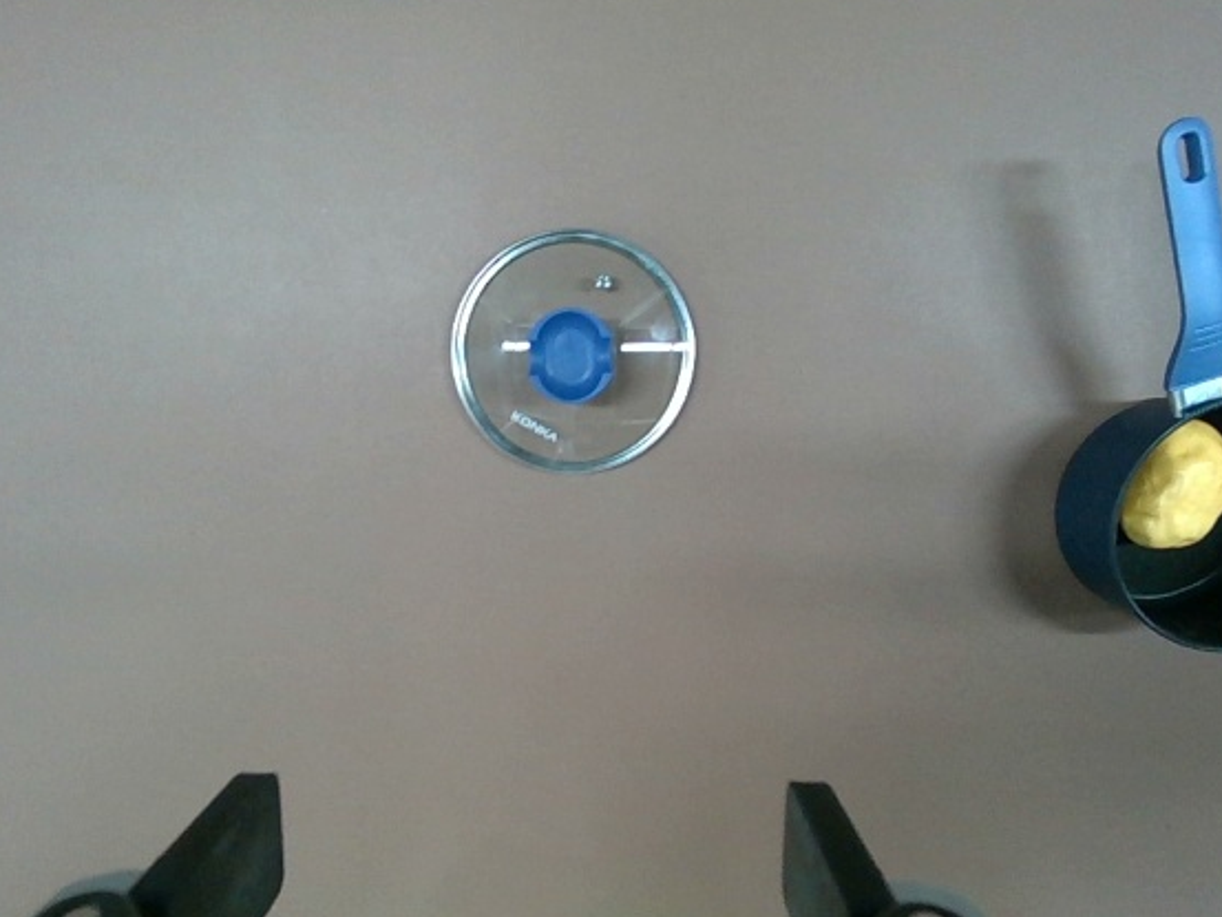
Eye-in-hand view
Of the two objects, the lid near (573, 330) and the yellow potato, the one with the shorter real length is the yellow potato.
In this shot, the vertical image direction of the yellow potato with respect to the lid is down.
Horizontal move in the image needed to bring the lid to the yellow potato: right.
